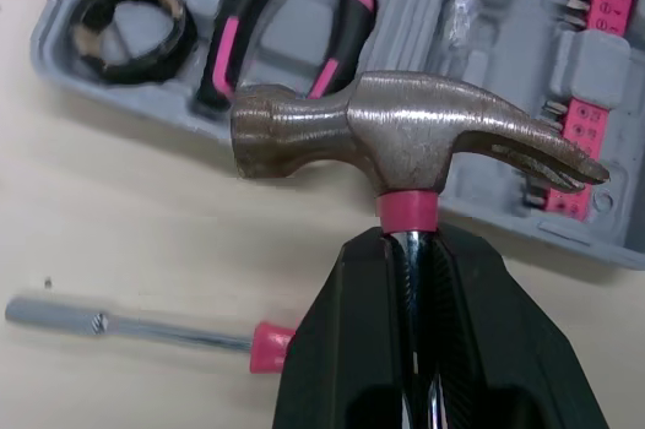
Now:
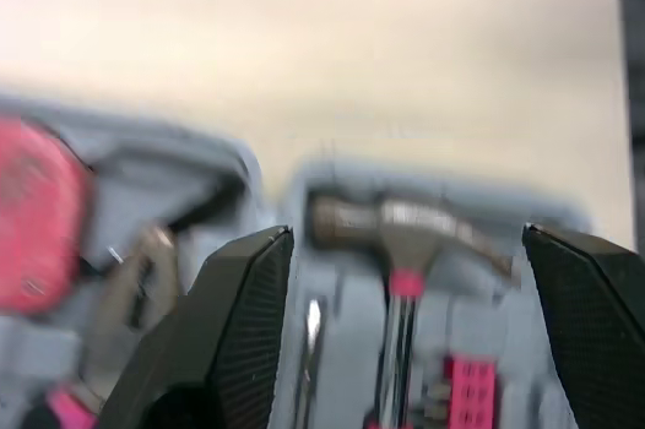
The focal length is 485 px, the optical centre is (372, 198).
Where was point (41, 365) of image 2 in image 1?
out of view
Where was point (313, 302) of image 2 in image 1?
out of view
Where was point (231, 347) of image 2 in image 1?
on the gripper
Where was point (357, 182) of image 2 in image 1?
out of view
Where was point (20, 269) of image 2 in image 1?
out of view
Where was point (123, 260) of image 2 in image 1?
out of view
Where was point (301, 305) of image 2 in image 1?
out of view
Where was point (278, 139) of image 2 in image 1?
out of view
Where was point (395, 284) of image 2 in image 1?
out of view
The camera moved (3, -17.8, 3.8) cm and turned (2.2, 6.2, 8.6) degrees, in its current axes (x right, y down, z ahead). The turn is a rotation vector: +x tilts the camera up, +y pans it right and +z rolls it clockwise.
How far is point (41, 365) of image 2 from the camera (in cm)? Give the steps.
Same point in image 1: out of view, so can't triangulate
Estimated depth ≈ 15.7 cm
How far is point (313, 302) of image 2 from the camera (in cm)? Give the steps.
Same point in image 1: out of view, so can't triangulate
Estimated depth ≈ 17.8 cm
